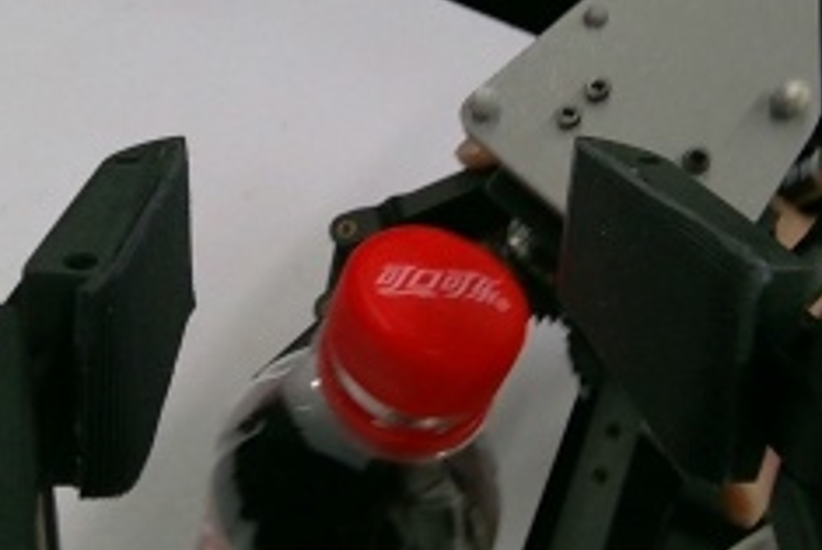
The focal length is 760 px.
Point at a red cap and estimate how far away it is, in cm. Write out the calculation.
Pixel: (428, 310)
Edges: (367, 440), (467, 239)
Apparent size = sqrt((467 - 367)**2 + (440 - 239)**2) = 225 px
Actual size ~ 3.8 cm
Distance from the camera = focal length * actual size / apparent size = 760 * 3.8 / 225 = 12.8 cm
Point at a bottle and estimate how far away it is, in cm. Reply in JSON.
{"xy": [351, 509], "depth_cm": 13.4}
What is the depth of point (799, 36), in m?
0.138
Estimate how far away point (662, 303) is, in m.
0.085
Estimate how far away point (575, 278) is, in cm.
10.4
